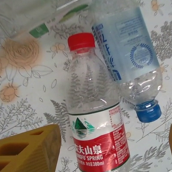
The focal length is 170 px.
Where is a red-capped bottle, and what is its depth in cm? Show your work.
Location: (92, 112)
Opposite edges: (67, 109), (118, 99)
Apparent span = sqrt((118 - 67)^2 + (109 - 99)^2) = 52 px
Real span: about 5.8 cm
Distance from the camera = focal length * real span / apparent span = 170 * 5.8 / 52 = 19.0 cm
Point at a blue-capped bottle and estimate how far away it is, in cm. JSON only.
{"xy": [126, 57], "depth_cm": 19.1}
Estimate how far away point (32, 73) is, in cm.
21.6
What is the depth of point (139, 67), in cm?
19.6
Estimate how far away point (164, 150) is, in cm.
27.2
